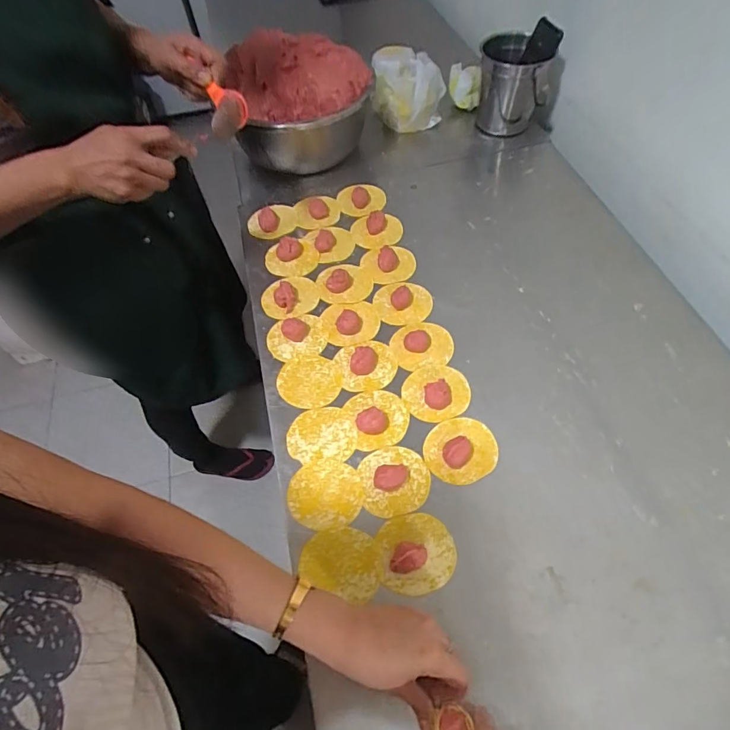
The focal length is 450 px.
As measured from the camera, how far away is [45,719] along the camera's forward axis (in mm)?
168

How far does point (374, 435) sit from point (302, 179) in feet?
1.78

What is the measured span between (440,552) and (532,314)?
357 millimetres

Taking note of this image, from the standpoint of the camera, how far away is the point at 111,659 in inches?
7.76

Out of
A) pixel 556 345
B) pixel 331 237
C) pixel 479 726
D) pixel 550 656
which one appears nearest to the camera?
pixel 479 726

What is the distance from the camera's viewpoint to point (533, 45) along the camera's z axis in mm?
745

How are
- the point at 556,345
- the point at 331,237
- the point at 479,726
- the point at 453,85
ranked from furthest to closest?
1. the point at 453,85
2. the point at 331,237
3. the point at 556,345
4. the point at 479,726

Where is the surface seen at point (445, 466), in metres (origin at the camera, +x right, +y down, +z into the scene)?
(0.094, 0.118, 0.523)

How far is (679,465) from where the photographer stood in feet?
1.67

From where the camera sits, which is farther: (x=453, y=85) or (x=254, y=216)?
(x=453, y=85)

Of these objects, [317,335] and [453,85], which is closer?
[317,335]

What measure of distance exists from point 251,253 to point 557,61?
621 mm

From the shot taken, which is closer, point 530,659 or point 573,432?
point 530,659

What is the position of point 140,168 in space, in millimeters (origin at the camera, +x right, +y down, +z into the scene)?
(-257, -224, 511)

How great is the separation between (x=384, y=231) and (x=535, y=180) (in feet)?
0.94

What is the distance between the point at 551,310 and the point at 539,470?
25.0cm

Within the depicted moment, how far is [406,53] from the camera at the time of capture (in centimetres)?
84.1

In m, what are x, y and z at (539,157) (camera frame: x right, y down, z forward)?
(0.313, -0.373, 0.805)

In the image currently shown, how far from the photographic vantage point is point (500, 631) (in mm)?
437

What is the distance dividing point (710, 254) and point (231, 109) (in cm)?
71.2

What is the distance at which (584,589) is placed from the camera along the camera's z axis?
17.67 inches

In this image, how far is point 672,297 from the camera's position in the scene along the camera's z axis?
62.3cm

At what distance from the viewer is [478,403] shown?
562mm
